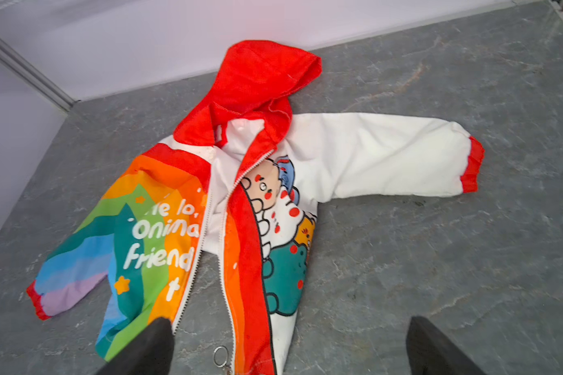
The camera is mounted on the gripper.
Q1. The white sleeve at (359, 153) length?
A1. about 10 in

Q2. Which is farther from the spot the photo was taken from, the zipper at (221, 257) or the hood at (267, 70)?
A2. the hood

Q3. The hood at (267, 70) and the zipper at (221, 257): distance?
A3. about 14 in

